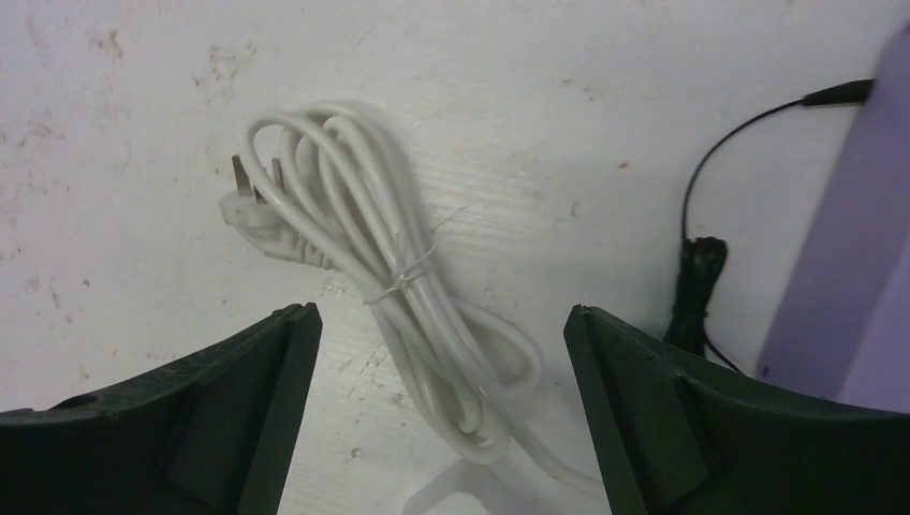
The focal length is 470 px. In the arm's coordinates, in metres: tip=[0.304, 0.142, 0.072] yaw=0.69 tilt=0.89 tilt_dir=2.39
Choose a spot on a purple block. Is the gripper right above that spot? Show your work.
Purple block: at (835, 354)
Going straight down, the gripper lands at: (467, 297)
Offset right in the image ≈ 0.133 m
Offset up in the image ≈ -0.015 m
Image right, in the arm's axes = (cos(yaw), sin(yaw)) = (cos(0.69), sin(0.69)) = (0.771, 0.637)
Image up, in the arm's axes = (-sin(yaw), cos(yaw)) = (-0.637, 0.771)
Move = offset right × image right + offset up × image up = 0.133 × (0.771, 0.637) + (-0.015) × (-0.637, 0.771) = (0.112, 0.073) m
New position = tip + move = (0.304, 0.142) + (0.112, 0.073) = (0.416, 0.215) m
Length of the move = √(0.112² + 0.073²) = 0.134 m
Lined up (within 0.02 m)? 0.134 ≥ 0.02, so no
